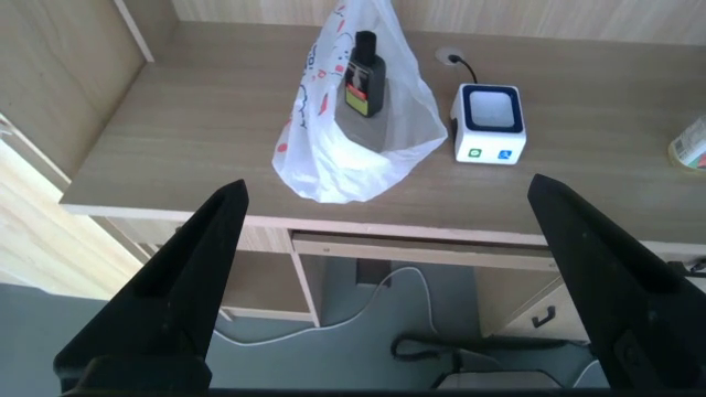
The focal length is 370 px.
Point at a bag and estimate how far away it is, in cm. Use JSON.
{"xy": [342, 160], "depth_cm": 42.3}
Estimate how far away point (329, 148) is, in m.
0.421
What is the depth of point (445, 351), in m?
1.033
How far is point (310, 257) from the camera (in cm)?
80.9
